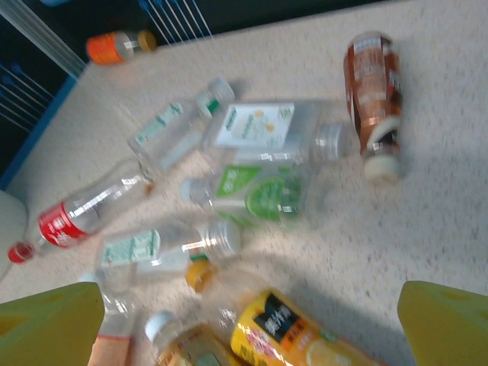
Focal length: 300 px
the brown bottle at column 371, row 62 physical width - 2.0 in
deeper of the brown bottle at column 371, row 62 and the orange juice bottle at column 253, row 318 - The brown bottle
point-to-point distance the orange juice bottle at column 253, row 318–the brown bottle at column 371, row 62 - 10.8 in
